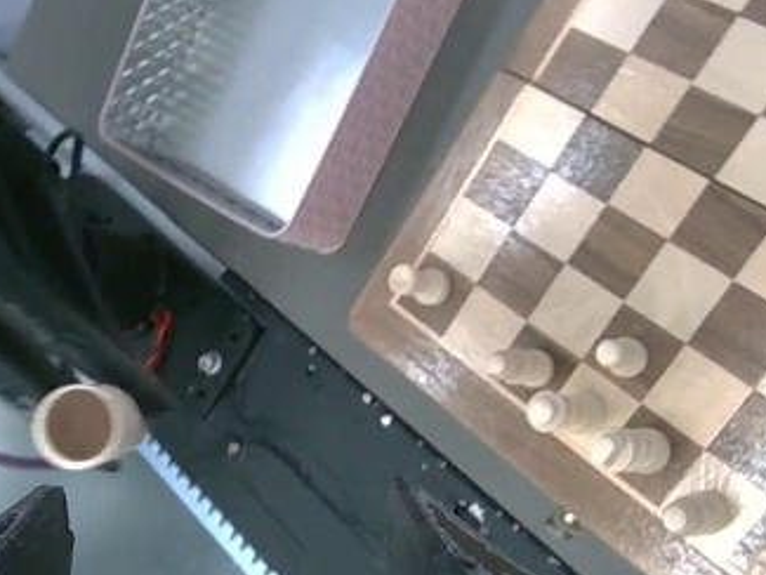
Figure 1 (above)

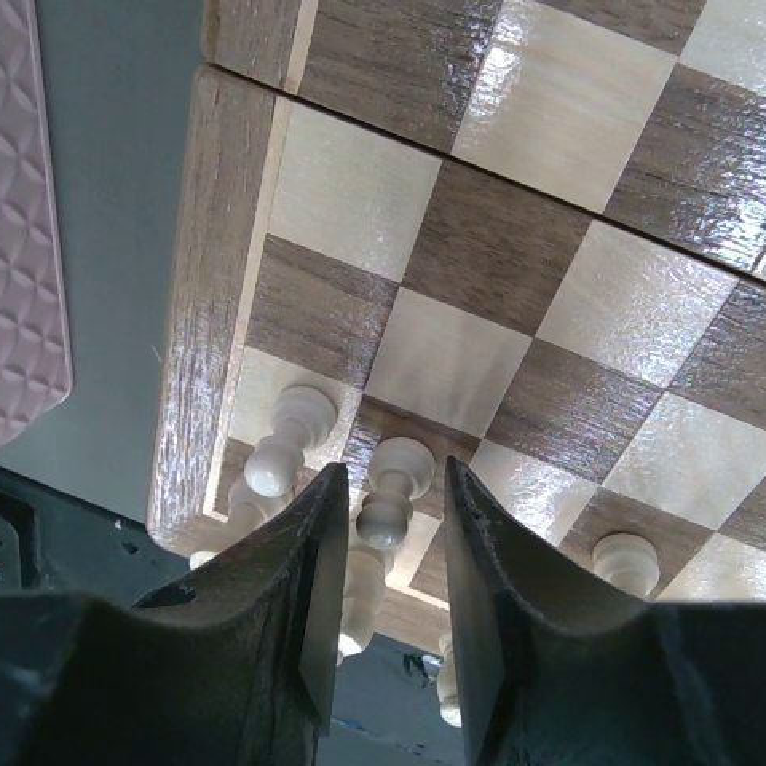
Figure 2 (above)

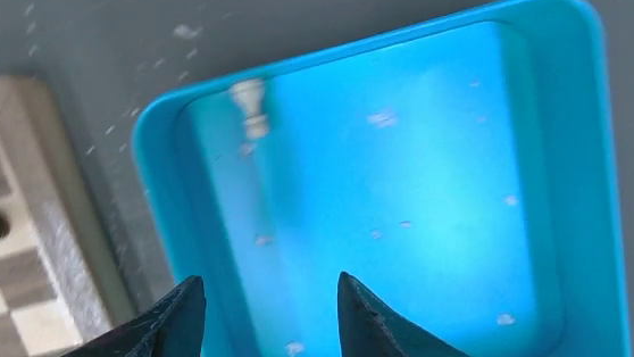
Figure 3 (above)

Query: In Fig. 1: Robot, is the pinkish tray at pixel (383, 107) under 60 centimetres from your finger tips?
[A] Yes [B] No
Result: A
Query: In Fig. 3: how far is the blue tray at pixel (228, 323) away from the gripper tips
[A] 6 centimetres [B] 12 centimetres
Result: B
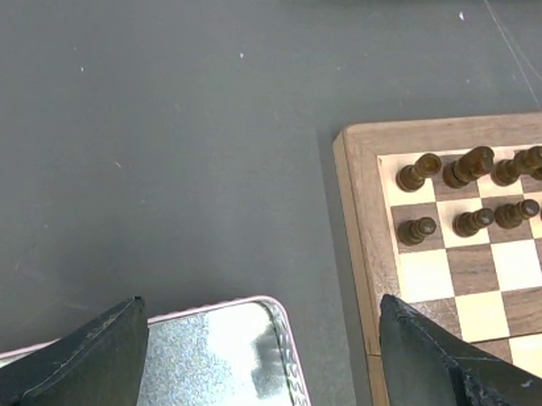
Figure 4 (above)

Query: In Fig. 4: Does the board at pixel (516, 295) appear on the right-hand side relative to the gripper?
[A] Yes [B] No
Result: A
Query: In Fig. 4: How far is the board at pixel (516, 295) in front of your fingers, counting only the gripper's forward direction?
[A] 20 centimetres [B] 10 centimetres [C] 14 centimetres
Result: B
